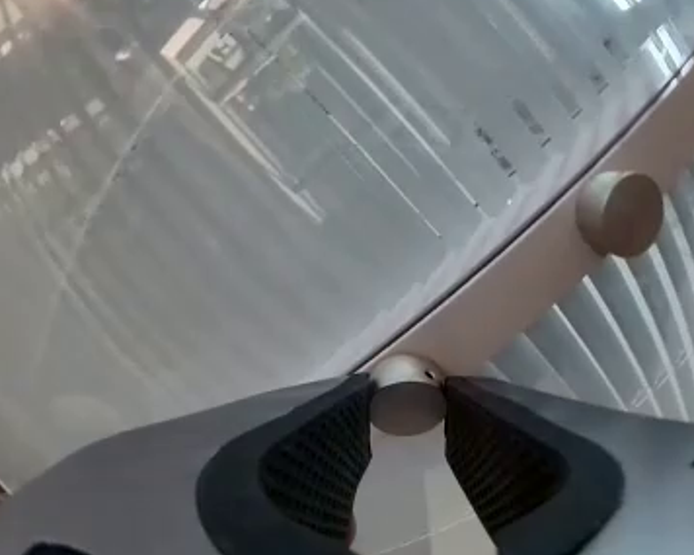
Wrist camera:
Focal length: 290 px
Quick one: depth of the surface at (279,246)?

The depth of the surface at (279,246) is 5.0 in.

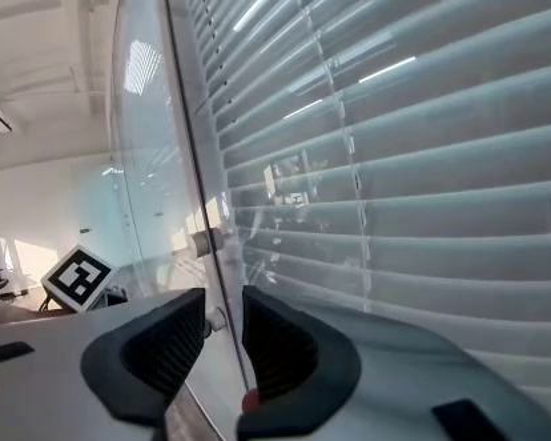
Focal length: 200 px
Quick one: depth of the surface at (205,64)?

The depth of the surface at (205,64) is 7.6 in.

